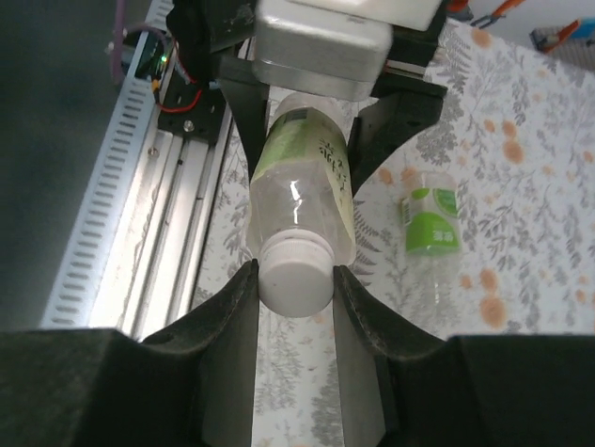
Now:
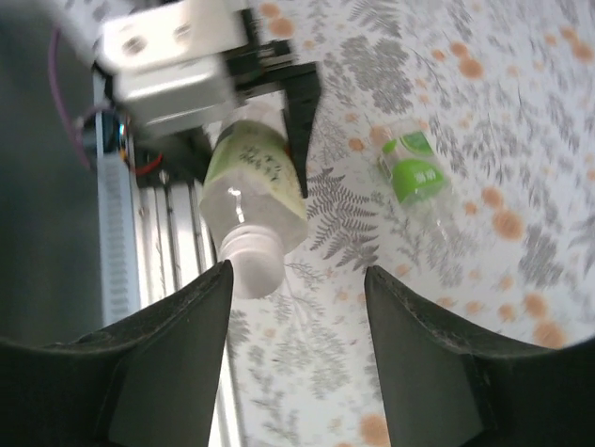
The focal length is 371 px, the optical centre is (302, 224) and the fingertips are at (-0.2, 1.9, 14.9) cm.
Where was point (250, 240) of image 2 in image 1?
[310, 250]
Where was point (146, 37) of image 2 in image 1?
out of view
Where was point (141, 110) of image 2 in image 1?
[273, 43]
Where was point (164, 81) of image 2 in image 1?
[321, 25]
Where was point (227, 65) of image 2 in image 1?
[392, 43]
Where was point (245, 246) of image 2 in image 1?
[304, 255]
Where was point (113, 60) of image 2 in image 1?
out of view
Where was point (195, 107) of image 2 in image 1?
[319, 72]
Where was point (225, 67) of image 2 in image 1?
[390, 44]
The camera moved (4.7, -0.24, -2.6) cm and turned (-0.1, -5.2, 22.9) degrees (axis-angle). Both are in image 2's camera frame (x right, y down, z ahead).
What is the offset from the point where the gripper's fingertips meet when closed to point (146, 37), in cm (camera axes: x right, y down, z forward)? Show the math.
Same point in image 1: out of view, so can't triangulate
Depth ≈ 14.0 cm
Right of the camera = (x - centre x) · depth / focal length = (146 - 302) · 14.0 / 371 = -5.9 cm
Down from the camera = (y - centre y) · depth / focal length = (37 - 224) · 14.0 / 371 = -7.1 cm
From the fingertips = (right, down, depth) - fingertips = (-5.9, -7.1, 14.0) - (-0.2, 1.9, 14.9) = (-5.7, -9.0, -0.9) cm
Between the fingers? no
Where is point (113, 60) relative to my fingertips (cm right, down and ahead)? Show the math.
Same point in image 1: out of view, so can't triangulate
Depth ≈ 13.9 cm
Right of the camera = (x - centre x) · depth / focal length = (113 - 302) · 13.9 / 371 = -7.1 cm
Down from the camera = (y - centre y) · depth / focal length = (60 - 224) · 13.9 / 371 = -6.1 cm
From the fingertips = (right, down, depth) - fingertips = (-7.1, -6.1, 13.9) - (-0.2, 1.9, 14.9) = (-6.9, -8.0, -1.0) cm
Between the fingers? no
